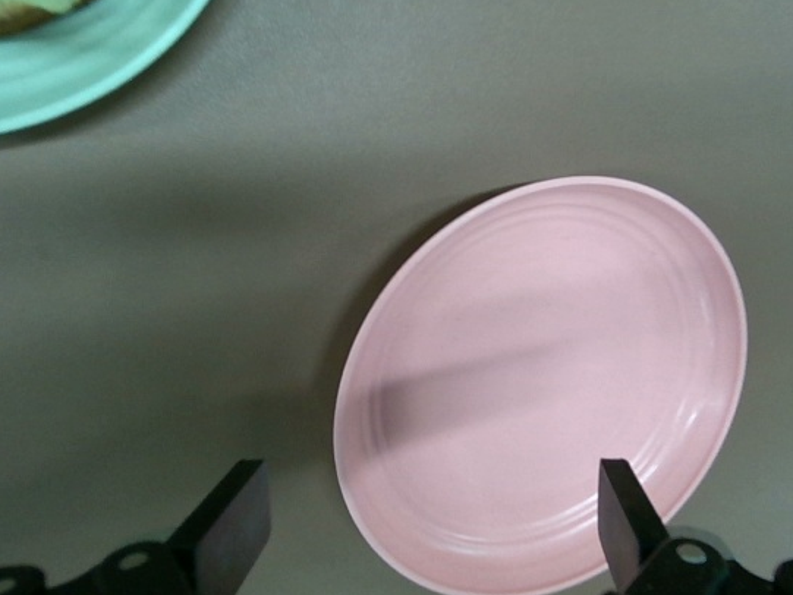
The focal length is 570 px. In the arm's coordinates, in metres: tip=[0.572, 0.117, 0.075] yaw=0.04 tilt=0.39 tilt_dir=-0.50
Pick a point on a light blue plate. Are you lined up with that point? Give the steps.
Light blue plate: pixel (57, 68)
Spot straight below the gripper: (385, 366)
Gap right in the image ≈ -0.090 m
Gap up in the image ≈ 0.116 m
Image right, in the arm's axes = (cos(yaw), sin(yaw)) = (cos(0.04), sin(0.04)) = (0.999, 0.040)
Image up, in the arm's axes = (-sin(yaw), cos(yaw)) = (-0.040, 0.999)
Move = gap right × image right + gap up × image up = -0.090 × (0.999, 0.040) + 0.116 × (-0.040, 0.999) = (-0.095, 0.112) m
New position = tip + move = (0.572, 0.117) + (-0.095, 0.112) = (0.477, 0.229) m
Distance to move = √((-0.095)² + 0.112²) = 0.147 m
Lined up (within 0.02 m)? 0.147 ≥ 0.02, so no
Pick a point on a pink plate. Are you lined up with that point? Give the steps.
Pink plate: pixel (562, 331)
Spot straight below the gripper: (385, 366)
Gap right in the image ≈ 0.083 m
Gap up in the image ≈ -0.001 m
Image right, in the arm's axes = (cos(yaw), sin(yaw)) = (cos(0.04), sin(0.04)) = (0.999, 0.040)
Image up, in the arm's axes = (-sin(yaw), cos(yaw)) = (-0.040, 0.999)
Move = gap right × image right + gap up × image up = 0.083 × (0.999, 0.040) + (-0.001) × (-0.040, 0.999) = (0.083, 0.002) m
New position = tip + move = (0.572, 0.117) + (0.083, 0.002) = (0.655, 0.119) m
Distance to move = √(0.083² + 0.002²) = 0.083 m
Lined up (within 0.02 m)? 0.083 ≥ 0.02, so no
